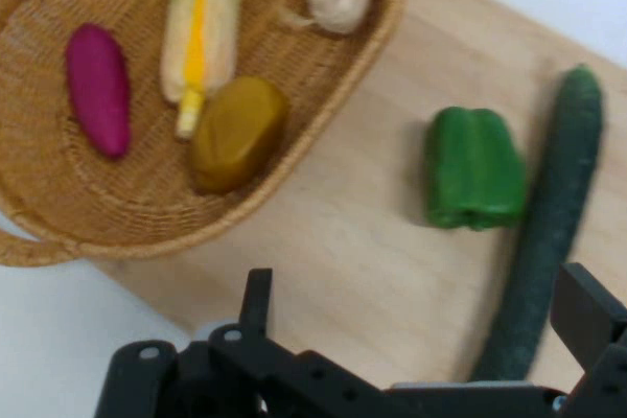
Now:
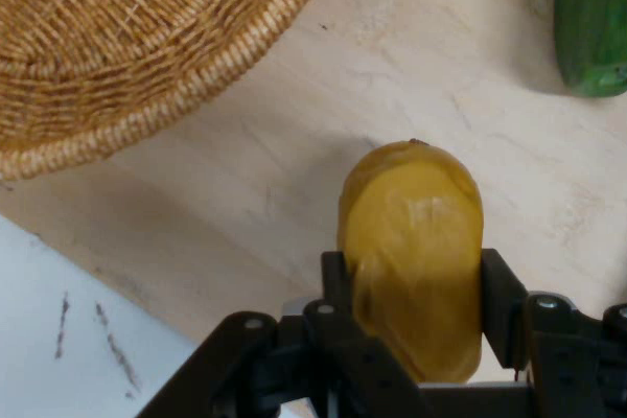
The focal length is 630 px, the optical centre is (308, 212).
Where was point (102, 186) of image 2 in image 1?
[178, 272]
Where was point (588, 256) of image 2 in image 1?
[446, 317]
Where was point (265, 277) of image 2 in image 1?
hidden
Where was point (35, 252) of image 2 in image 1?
[134, 311]
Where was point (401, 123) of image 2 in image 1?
[343, 241]
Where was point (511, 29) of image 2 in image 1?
[402, 193]
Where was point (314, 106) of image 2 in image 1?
[296, 230]
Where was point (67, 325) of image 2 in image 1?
hidden
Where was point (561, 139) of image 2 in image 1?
[430, 251]
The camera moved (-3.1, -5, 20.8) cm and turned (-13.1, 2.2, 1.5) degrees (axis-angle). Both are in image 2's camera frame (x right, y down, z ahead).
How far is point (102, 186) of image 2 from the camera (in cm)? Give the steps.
Same point in image 1: (178, 272)
Lens distortion: small
With the camera's turn undone = (178, 272) rotated by (13.1, -2.2, -1.5) degrees = (152, 131)
Shift in y = 131 - 186 = -55 px
Pixels from centre = 131 - 212 = -81 px
Depth = (focal length × move down - pixels from centre × move ahead) / shift = (630 × (-5) - (-81) × 20.8) / (-55) = (-3150 - (-1684.8)) / (-55) = -1465.2 / (-55) = 26.6 cm
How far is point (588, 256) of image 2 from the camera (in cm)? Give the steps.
Same point in image 1: (446, 317)
Lens distortion: small
With the camera's turn undone = (446, 317) rotated by (13.1, -2.2, -1.5) degrees = (420, 168)
Shift in x = 420 - 588 = -168 px
Pixels from centre = 420 - 308 = 112 px
Depth = (focal length × move right - pixels from centre × move ahead) / shift = (630 × (-3.1) - 112 × 20.8) / (-168) = (-1953 - 2329.6) / (-168) = -4282.6 / (-168) = 25.5 cm
